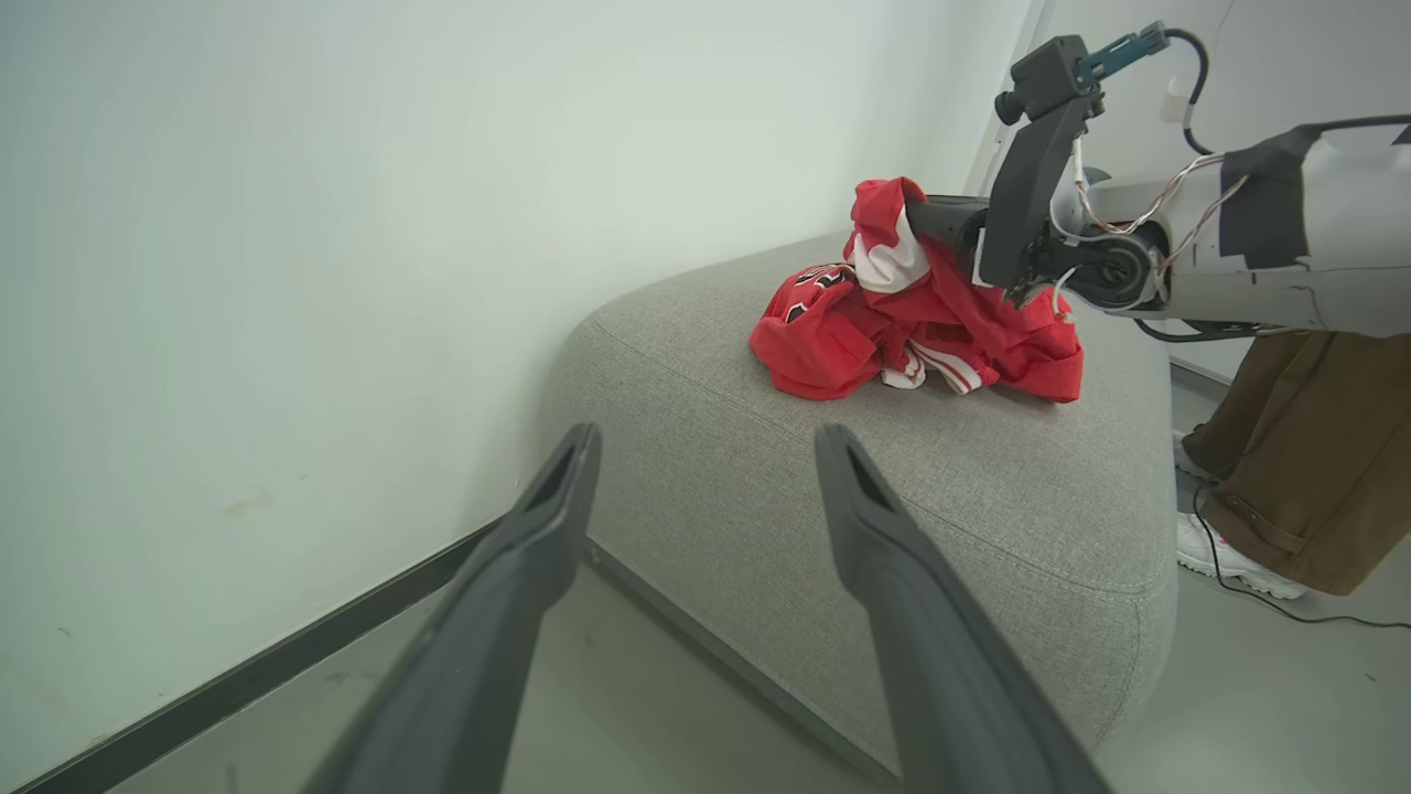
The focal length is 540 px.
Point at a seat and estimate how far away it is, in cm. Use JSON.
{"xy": [993, 484], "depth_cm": 37.3}
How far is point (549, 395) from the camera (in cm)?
53.1
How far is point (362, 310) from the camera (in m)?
0.403
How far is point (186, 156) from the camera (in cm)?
28.4
